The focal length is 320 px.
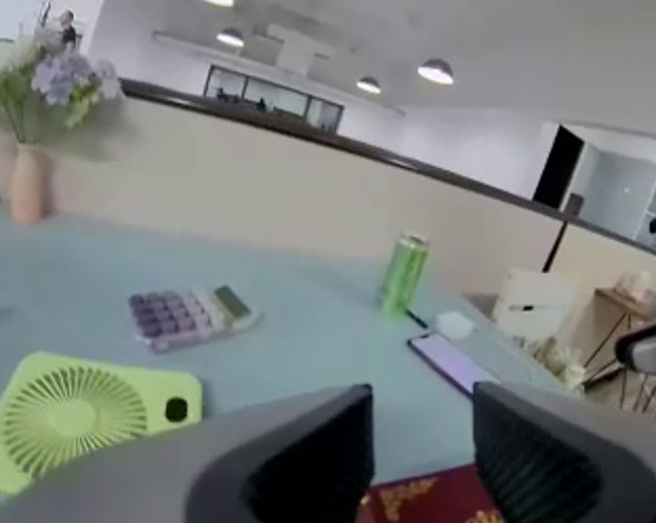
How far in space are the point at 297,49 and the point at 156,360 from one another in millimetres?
6383

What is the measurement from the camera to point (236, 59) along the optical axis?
575.1 cm

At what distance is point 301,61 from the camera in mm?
5424

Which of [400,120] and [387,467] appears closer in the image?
[387,467]

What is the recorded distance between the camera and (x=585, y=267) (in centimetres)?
107.8

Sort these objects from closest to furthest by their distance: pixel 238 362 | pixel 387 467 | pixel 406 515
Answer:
pixel 406 515
pixel 387 467
pixel 238 362

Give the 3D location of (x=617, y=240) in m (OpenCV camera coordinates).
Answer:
(1.360, -0.076, 1.097)

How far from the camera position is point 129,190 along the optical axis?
1.881 ft

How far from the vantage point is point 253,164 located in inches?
24.04

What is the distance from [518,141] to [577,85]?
1426 millimetres

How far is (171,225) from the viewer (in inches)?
24.53

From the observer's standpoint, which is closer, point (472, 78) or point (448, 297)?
point (448, 297)

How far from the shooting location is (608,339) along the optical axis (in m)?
1.205

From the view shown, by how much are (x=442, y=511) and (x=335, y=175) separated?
23.51 inches

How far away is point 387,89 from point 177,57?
13.998 feet

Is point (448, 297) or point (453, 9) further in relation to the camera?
point (453, 9)

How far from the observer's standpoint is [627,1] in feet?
5.180

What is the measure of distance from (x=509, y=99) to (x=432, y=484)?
4680 millimetres

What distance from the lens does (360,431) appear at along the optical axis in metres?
0.106

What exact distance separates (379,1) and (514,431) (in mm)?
5153

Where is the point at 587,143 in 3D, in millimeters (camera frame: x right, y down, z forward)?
(4191, -1952, 3816)

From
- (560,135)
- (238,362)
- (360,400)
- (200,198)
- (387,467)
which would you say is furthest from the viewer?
(560,135)

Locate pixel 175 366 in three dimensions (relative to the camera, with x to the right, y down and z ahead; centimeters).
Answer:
(-16.4, 11.0, 33.4)
